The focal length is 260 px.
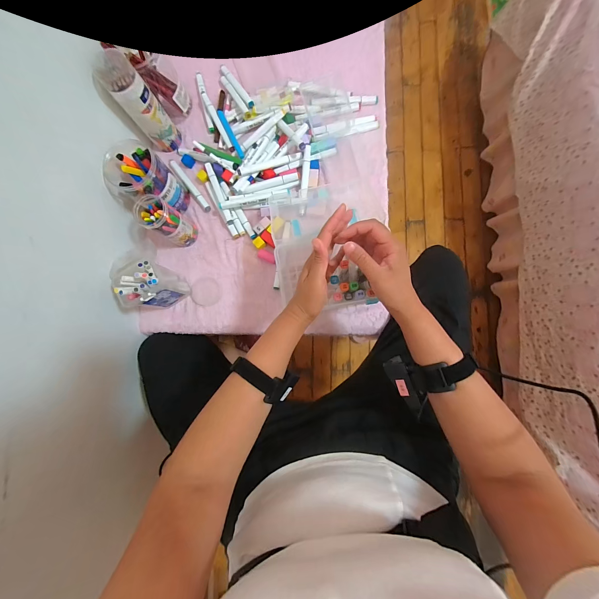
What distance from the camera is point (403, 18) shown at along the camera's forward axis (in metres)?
1.18

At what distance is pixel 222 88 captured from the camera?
630 millimetres

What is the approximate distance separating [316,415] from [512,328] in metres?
0.77

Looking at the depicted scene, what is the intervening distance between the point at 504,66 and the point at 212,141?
3.557 ft

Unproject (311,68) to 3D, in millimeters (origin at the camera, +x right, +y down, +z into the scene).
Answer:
(28, -551, 631)

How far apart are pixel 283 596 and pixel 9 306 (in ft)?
1.49

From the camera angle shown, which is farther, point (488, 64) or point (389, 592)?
point (488, 64)

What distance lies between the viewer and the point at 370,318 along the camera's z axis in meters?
0.55

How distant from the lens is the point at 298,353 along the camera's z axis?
3.404 feet

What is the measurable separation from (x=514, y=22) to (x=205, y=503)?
1539mm

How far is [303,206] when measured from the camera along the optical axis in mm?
574

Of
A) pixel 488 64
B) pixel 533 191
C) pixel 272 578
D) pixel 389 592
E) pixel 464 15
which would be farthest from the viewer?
pixel 464 15

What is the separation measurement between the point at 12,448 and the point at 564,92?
1367 millimetres

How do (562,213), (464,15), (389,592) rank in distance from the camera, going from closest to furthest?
(389,592) → (562,213) → (464,15)

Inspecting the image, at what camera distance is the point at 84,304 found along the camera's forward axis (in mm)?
485

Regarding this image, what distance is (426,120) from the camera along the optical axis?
3.646 ft

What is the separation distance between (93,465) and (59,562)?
13.0 centimetres

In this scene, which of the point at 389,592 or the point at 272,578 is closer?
the point at 389,592

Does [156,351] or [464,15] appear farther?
[464,15]

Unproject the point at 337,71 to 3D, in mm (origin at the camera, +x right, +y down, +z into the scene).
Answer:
(89, -532, 619)

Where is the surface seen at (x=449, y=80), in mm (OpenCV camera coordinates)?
(644, -941, 1138)

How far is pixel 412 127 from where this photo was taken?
110.4cm

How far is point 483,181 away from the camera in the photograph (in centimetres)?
104.7
